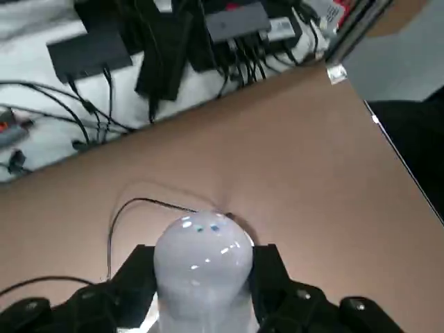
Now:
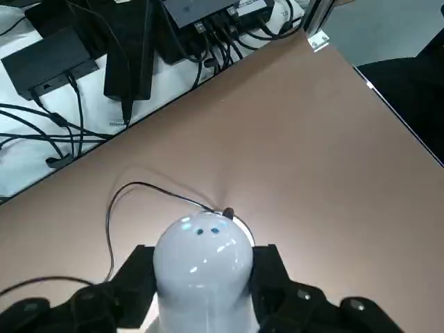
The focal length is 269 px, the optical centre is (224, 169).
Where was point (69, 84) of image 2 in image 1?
[103, 75]
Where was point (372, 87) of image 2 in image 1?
[377, 122]
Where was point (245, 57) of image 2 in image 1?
[268, 78]
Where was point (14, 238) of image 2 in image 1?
[32, 208]
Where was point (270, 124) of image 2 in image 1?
[282, 142]
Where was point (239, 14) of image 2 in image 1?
[269, 38]
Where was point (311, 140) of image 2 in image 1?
[316, 163]
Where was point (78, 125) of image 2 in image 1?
[106, 114]
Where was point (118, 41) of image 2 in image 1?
[157, 45]
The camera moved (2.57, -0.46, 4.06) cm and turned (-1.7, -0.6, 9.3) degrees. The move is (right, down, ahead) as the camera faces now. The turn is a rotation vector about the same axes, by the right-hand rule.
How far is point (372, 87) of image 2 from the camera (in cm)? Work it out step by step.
Match in image 1: (377, 122)
Lens distortion: small
Without the rotation = (377, 122) rotated by (1.7, 0.6, -9.3) degrees = (371, 89)
Parallax in y = 89 − 87 = 2 px, too small to triangulate
Depth by eye ≈ 58.2 cm
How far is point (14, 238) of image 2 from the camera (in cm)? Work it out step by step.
Match in image 1: (32, 208)
Lens distortion: small
Without the rotation = (32, 208) rotated by (1.7, 0.6, -9.3) degrees = (45, 230)
Parallax in x = 45 − 14 = 31 px
Pixels from centre = 45 − 224 = -179 px
Depth = (focal length × move right − pixels from centre × move ahead) ÷ parallax = (269 × 2.57 − (-179) × 4.06) ÷ 31 = (691.33 − (-726.74)) ÷ 31 = 1418.07 ÷ 31 = 45.7 cm
